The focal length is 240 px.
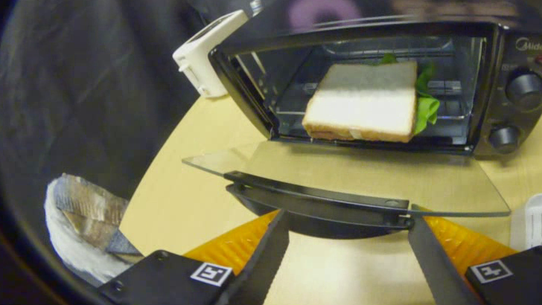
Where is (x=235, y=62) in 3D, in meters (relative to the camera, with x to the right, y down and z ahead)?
(-0.046, -0.112, 0.260)

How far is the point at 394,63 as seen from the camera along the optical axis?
222mm

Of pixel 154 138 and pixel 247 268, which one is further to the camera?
pixel 154 138

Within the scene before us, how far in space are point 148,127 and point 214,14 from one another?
52.0 cm

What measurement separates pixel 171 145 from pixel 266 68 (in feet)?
1.275

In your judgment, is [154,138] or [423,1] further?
[154,138]

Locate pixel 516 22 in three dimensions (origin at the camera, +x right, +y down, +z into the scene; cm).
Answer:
(16.1, -10.1, 7.8)

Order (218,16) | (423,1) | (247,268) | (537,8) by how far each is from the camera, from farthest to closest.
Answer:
(218,16) → (537,8) → (423,1) → (247,268)

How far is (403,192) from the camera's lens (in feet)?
0.812

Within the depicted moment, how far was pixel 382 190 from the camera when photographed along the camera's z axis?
0.265m

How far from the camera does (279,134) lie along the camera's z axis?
0.352 meters

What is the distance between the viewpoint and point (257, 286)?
0.093 m

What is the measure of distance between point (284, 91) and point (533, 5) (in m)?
0.644

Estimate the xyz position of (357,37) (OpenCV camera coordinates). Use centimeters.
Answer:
(6.1, -10.0, 15.7)

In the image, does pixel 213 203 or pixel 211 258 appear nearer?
pixel 211 258

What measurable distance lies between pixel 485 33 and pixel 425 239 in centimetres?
16.2

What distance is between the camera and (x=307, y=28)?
0.184 m

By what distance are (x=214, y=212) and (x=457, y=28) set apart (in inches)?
16.24

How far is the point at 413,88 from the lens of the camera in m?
0.191

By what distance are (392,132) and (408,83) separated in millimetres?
66

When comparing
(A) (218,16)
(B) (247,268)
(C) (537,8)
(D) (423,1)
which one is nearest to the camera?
(B) (247,268)

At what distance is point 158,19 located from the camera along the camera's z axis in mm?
673

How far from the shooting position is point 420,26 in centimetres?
12.4
